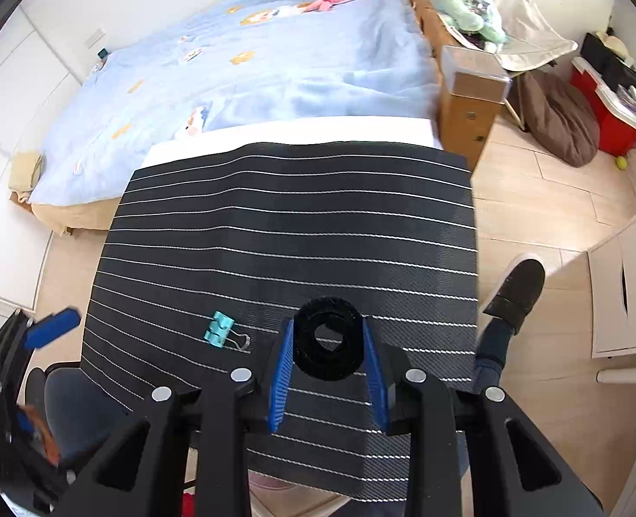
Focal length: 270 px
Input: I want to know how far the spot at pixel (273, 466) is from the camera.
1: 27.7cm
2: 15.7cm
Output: 2: 15.7cm
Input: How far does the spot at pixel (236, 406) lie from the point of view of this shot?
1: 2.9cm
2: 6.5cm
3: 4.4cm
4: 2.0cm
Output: 2: 6.5cm
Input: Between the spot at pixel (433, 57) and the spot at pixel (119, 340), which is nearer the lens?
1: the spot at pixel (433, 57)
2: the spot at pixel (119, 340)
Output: 2: the spot at pixel (119, 340)
